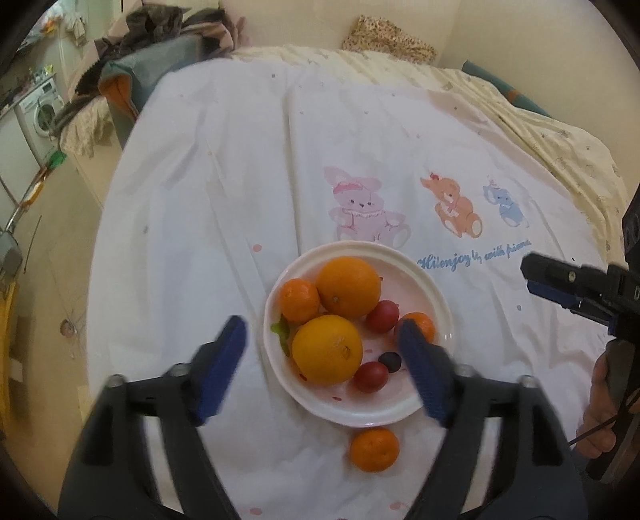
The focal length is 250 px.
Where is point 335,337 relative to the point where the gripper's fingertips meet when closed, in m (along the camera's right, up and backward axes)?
(0.011, -0.030, -0.060)

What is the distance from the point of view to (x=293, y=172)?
1.152ft

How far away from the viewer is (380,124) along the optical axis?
47.5 centimetres

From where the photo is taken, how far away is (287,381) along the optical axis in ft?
0.627

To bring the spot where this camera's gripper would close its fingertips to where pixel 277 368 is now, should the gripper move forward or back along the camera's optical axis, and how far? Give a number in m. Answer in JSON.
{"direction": "forward", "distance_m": 0.064}

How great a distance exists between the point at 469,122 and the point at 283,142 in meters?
0.624

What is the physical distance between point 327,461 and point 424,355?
0.561 feet

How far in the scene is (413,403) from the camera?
0.191 meters

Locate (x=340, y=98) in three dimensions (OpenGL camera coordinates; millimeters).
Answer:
(46, 395, -523)

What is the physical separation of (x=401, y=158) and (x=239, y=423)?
46.8cm

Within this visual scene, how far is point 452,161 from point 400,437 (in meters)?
0.505

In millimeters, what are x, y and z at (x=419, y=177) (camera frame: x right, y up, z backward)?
(172, 139, -394)

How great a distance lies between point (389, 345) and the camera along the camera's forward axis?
9.53 inches

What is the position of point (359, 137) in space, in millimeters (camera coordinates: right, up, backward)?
(73, 233, -436)

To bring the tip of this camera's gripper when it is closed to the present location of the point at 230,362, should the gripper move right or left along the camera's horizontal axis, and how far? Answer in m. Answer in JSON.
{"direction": "left", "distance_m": 0.037}

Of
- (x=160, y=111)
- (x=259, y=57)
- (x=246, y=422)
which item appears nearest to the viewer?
(x=246, y=422)

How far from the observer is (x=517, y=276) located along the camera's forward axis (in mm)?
303

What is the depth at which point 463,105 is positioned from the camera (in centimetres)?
60.1

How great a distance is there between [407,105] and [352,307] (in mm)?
636

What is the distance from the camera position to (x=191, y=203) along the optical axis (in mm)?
278

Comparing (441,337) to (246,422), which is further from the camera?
(441,337)

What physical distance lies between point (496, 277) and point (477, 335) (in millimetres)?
108

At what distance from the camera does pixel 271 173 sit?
0.340 metres

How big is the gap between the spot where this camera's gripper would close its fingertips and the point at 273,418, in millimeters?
126

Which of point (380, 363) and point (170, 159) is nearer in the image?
point (380, 363)

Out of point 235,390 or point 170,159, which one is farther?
point 170,159

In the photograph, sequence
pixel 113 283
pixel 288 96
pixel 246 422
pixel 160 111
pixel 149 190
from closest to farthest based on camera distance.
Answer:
1. pixel 246 422
2. pixel 113 283
3. pixel 149 190
4. pixel 160 111
5. pixel 288 96
